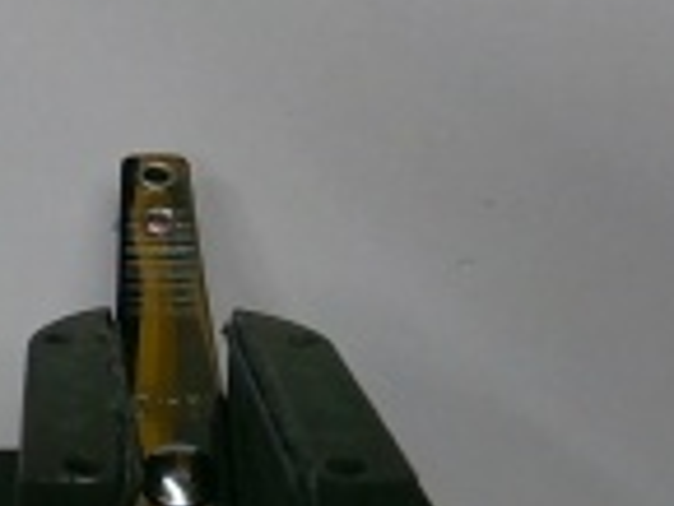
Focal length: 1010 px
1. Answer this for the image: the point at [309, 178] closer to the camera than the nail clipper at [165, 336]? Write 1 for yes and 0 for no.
0
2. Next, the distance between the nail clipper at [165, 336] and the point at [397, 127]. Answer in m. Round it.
0.06 m
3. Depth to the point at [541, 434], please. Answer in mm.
127 mm
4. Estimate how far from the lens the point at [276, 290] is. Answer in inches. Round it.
5 in
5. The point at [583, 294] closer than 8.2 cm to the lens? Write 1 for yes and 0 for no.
0
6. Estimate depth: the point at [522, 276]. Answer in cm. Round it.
14 cm
